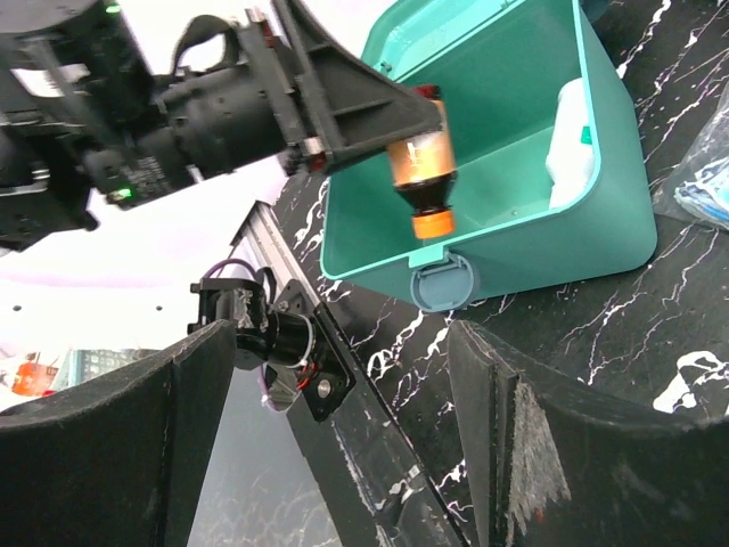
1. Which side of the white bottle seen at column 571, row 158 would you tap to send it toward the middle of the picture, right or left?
right
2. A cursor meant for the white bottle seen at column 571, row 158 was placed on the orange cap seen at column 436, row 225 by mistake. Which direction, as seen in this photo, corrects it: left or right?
right
